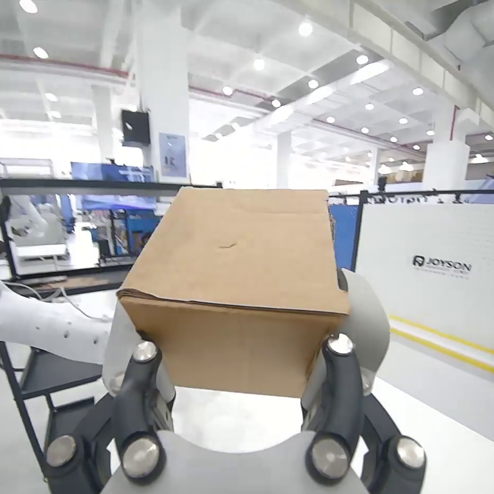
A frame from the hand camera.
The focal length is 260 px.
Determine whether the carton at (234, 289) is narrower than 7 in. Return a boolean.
True
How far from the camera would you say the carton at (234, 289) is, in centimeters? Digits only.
8.7
